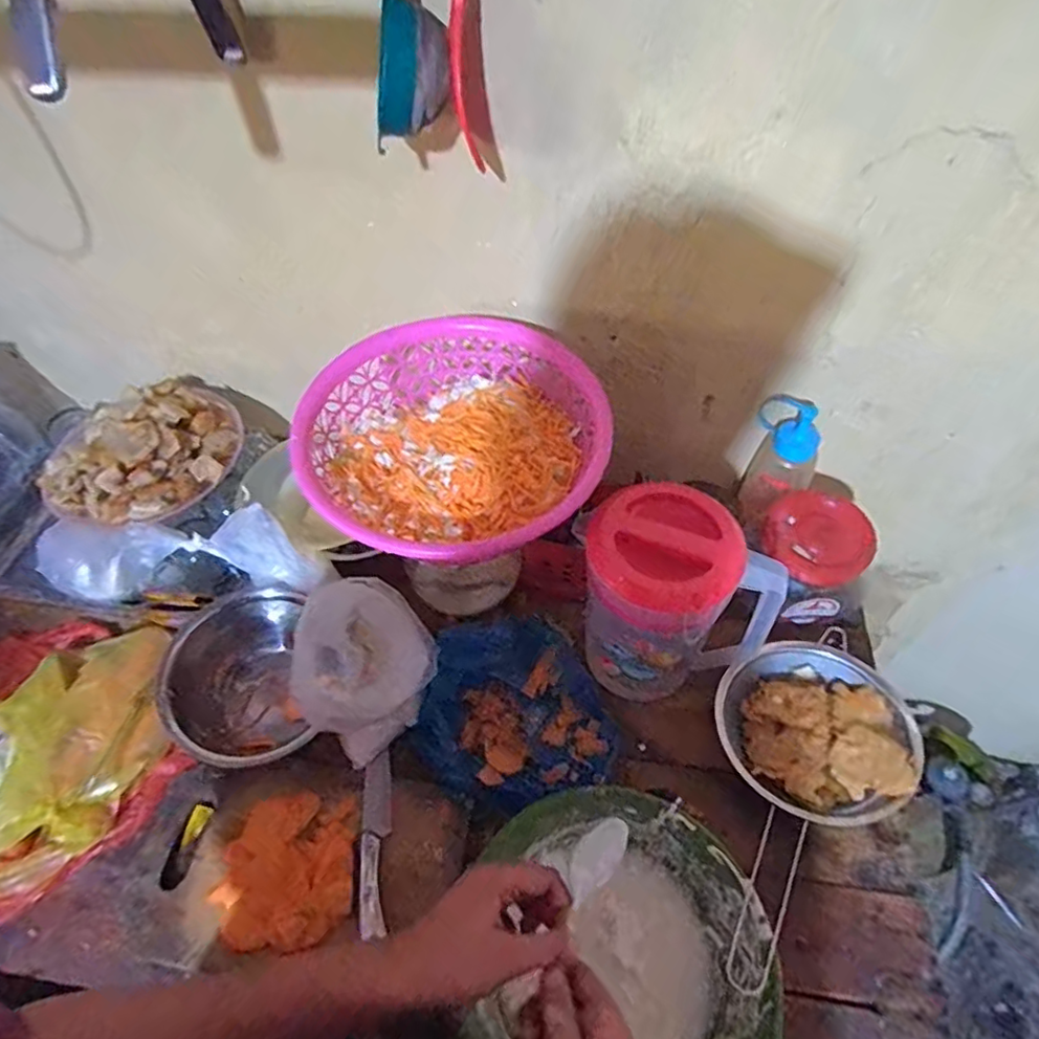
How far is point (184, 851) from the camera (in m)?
0.589
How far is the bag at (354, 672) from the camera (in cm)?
61.0
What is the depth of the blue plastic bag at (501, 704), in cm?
62.4
